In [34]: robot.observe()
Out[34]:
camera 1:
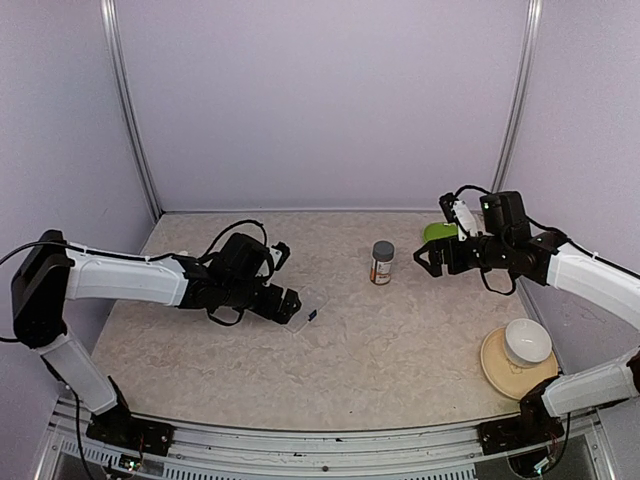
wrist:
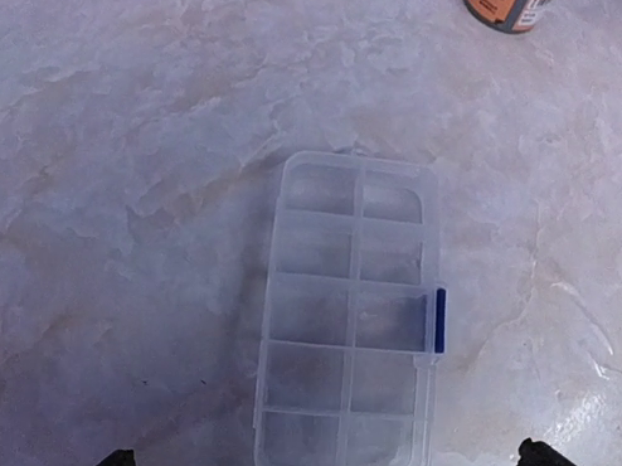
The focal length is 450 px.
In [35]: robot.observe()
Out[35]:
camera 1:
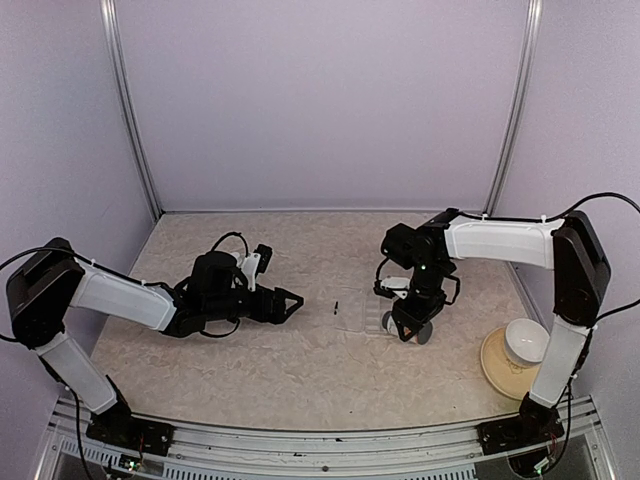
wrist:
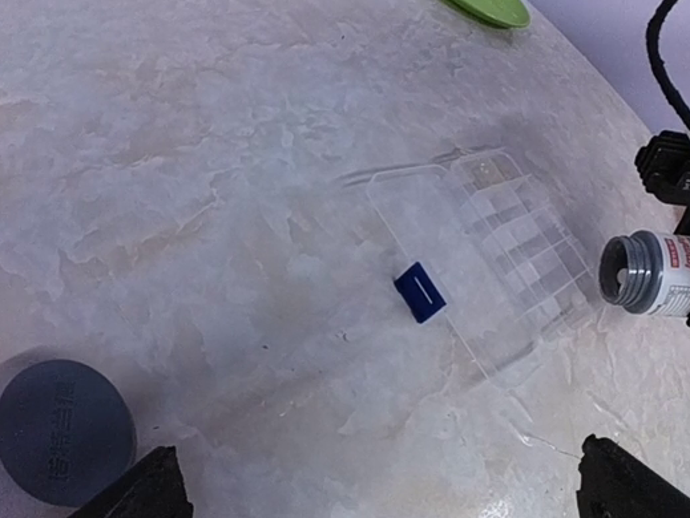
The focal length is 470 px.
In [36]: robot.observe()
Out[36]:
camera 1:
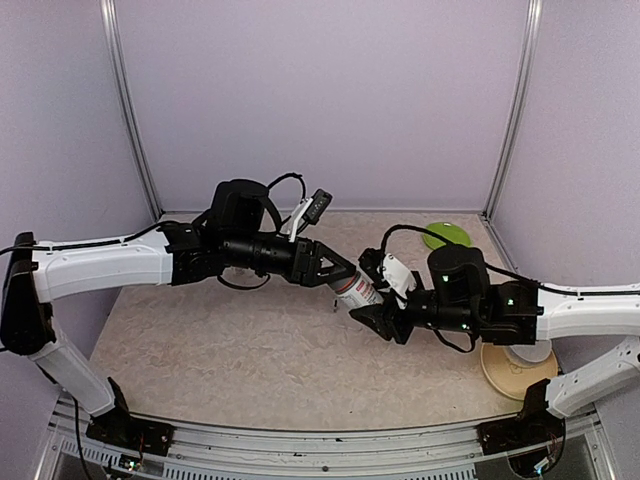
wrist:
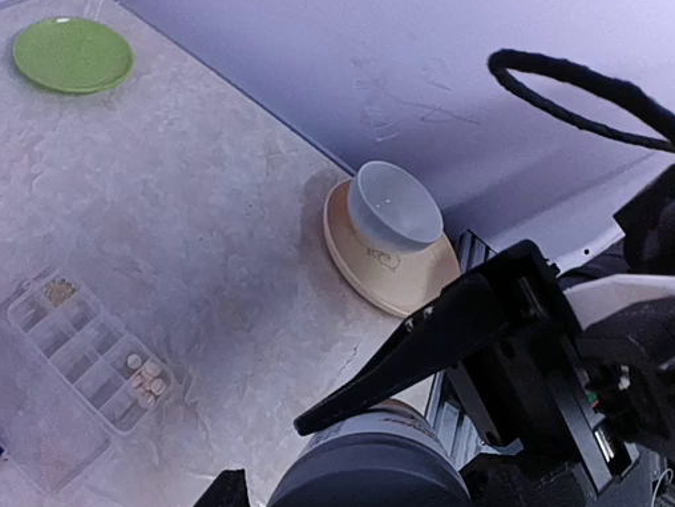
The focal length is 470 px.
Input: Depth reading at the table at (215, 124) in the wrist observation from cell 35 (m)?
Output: 0.242m
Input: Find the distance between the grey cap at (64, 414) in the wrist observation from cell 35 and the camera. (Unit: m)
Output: 0.134m
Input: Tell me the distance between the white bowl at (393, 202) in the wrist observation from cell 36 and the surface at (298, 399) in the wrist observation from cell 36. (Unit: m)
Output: 0.258m
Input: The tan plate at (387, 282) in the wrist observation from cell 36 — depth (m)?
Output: 0.533m
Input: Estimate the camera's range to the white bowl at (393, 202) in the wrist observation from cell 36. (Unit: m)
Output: 0.542m
